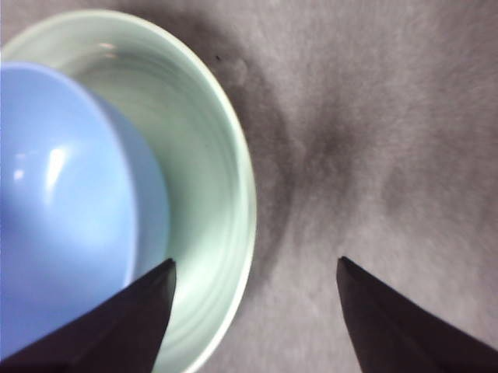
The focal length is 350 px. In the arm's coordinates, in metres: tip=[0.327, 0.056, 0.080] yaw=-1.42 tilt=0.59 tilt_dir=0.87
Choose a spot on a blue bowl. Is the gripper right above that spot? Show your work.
Blue bowl: pixel (85, 210)
Going straight down, the gripper lands at: (299, 252)
Error right in the picture: about -0.133 m
Error up in the picture: about 0.019 m
Picture right, in the arm's axes = (cos(yaw), sin(yaw)) = (cos(-1.42), sin(-1.42)) = (0.150, -0.989)
Picture up, in the arm's axes = (-sin(yaw), cos(yaw)) = (0.989, 0.150)
Move = error right * picture right + error up * picture up = -0.133 * (0.150, -0.989) + 0.019 * (0.989, 0.150) = (-0.001, 0.134) m
Goal = tip + move = (0.327, 0.056) + (-0.001, 0.134) = (0.326, 0.190) m
Distance to move = sqrt((-0.001)^2 + 0.134^2) = 0.134 m
Lined up (within 0.02 m)? 0.134 >= 0.02, so no
